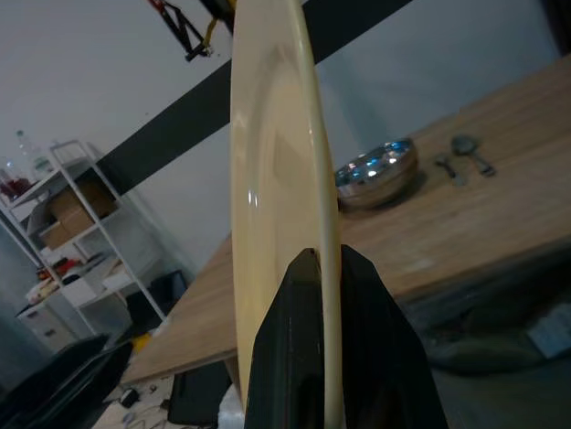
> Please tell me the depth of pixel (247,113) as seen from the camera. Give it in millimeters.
191
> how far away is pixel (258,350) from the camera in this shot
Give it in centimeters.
7.2
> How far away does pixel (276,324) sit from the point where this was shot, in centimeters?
7.3
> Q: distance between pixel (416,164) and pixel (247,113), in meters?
0.452
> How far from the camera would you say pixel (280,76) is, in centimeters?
14.1
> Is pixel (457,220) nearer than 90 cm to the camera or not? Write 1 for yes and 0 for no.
1
